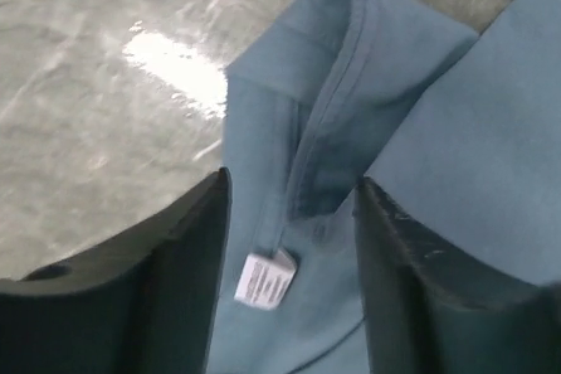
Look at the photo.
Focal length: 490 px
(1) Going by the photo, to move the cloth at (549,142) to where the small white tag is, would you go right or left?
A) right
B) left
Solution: B
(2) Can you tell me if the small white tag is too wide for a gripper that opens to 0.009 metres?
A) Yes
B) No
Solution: A
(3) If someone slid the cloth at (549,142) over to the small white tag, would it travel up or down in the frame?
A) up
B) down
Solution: B
